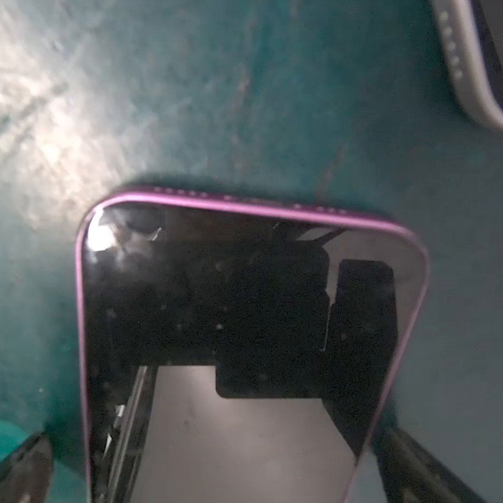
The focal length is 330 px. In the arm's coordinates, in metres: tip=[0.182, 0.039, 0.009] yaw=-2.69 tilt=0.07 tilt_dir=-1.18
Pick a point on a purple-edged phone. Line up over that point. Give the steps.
Purple-edged phone: at (248, 305)
Spot straight below the gripper: (211, 453)
Offset right in the picture: about 0.009 m
Offset up in the picture: about 0.044 m
Picture right, in the arm's axes = (cos(yaw), sin(yaw)) = (cos(-2.69), sin(-2.69)) = (-0.900, -0.436)
Picture up, in the arm's axes = (-sin(yaw), cos(yaw)) = (0.436, -0.900)
Move = offset right * picture right + offset up * picture up = 0.009 * (-0.900, -0.436) + 0.044 * (0.436, -0.900) = (0.011, -0.044) m
Target = tip + move = (0.182, 0.039) + (0.011, -0.044) = (0.193, -0.005) m
Length of the move = sqrt(0.011^2 + (-0.044)^2) = 0.045 m
Lined up to begin with (within 0.02 m)? 0.045 >= 0.02, so no
